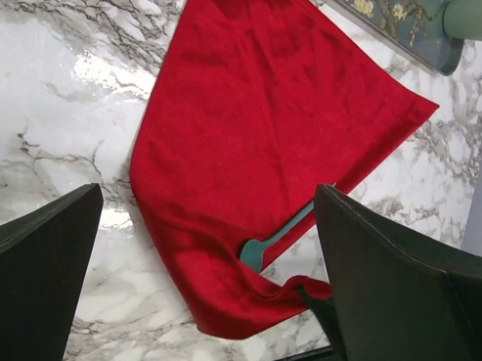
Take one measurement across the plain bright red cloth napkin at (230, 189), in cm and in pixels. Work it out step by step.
Physical size ≈ 31.6 cm
Opposite edges: (176, 284), (327, 19)
Size in the image = √((327 − 176)² + (284 − 19)²) = 305 px
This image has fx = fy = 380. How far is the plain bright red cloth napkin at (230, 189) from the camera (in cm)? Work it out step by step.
Distance = focal length × physical size / size in the image = 380 × 31.6 / 305 = 39.4 cm
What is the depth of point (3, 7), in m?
0.238
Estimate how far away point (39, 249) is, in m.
0.100
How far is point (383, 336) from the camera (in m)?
0.086
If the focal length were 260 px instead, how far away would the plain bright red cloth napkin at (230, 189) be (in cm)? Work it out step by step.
Distance = focal length × physical size / size in the image = 260 × 31.6 / 305 = 26.9 cm
